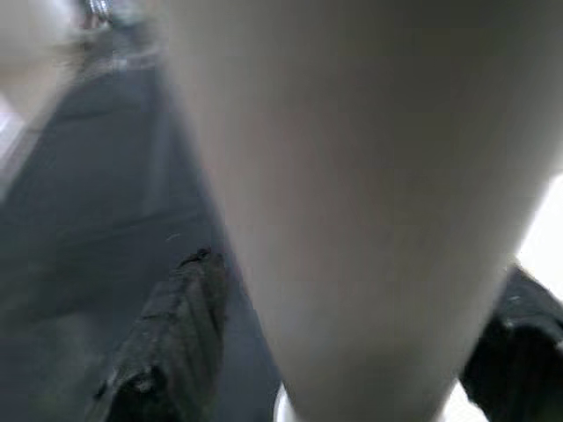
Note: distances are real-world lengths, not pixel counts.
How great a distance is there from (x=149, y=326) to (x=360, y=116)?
51 mm

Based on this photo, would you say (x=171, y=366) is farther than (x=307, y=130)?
Yes

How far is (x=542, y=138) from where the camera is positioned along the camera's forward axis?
0.038m

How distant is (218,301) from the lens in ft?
0.280

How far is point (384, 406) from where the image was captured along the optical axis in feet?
0.230

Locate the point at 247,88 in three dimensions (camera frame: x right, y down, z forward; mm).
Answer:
(-4, -13, 38)

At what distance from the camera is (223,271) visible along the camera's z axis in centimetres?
9.0

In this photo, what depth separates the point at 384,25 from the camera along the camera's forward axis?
1.32 inches

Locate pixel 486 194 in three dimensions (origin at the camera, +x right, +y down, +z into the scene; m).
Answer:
(0.024, -0.002, 0.042)

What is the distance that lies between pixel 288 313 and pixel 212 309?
3.0cm

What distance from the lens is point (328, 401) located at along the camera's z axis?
0.226 ft

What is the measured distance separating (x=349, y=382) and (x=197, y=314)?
32 millimetres

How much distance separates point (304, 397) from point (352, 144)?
0.057 metres

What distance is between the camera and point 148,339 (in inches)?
2.37

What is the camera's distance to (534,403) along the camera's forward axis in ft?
0.203

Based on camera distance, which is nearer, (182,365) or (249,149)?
(249,149)

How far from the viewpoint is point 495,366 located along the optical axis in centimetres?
6.4

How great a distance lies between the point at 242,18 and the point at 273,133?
12 millimetres

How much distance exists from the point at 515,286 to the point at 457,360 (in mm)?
17

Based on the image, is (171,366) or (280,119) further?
(171,366)

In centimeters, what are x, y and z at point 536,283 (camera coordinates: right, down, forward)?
(4.4, 1.3, 6.1)
